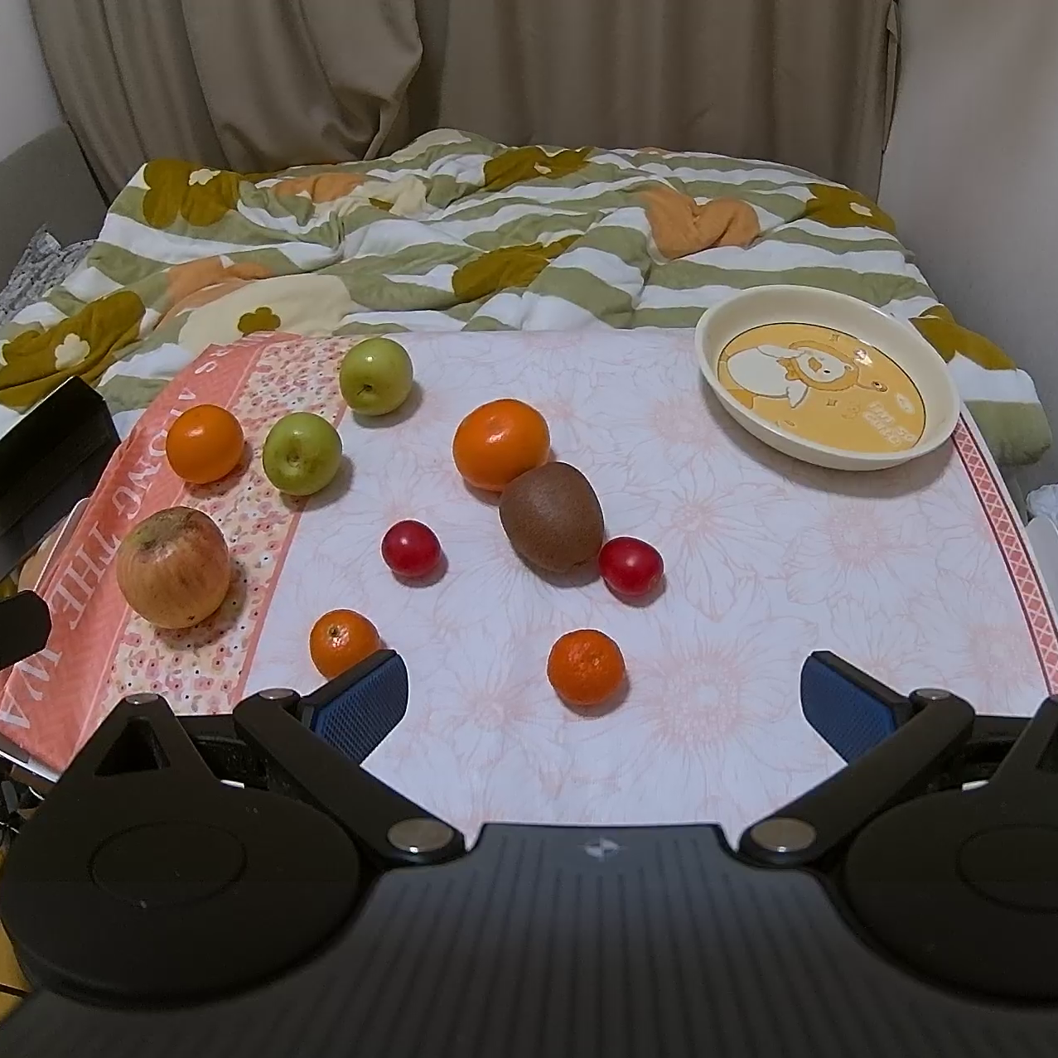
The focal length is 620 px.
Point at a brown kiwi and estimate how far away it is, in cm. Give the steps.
Pixel: (552, 516)
Opposite edges: (529, 470), (577, 567)
Apparent size = sqrt((577 - 529)^2 + (567 - 470)^2) = 108 px
Physical size: about 5.9 cm
Distance from the camera = focal length * physical size / apparent size = 620 * 5.9 / 108 = 33.9 cm
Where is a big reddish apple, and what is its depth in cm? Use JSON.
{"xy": [173, 566], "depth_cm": 27.5}
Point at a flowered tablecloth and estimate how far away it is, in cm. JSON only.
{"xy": [757, 597], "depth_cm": 33.2}
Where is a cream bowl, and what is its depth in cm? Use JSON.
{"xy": [828, 388], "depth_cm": 43.8}
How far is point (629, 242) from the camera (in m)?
0.877
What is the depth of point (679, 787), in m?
0.266
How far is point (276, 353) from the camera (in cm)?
47.8
